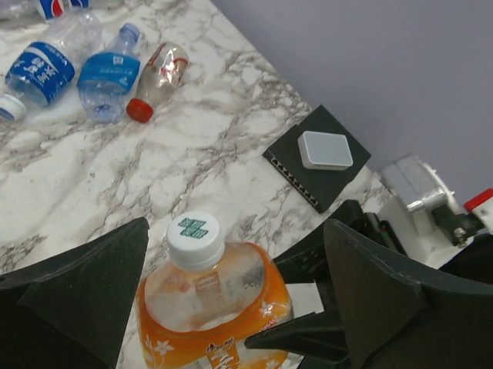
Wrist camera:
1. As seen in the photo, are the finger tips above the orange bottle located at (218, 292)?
Yes.
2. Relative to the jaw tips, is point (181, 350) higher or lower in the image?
Point (181, 350) is lower in the image.
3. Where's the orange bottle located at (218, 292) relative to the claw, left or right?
Should be left.
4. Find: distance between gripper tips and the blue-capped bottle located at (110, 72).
Around 43.7 cm, I'd say.
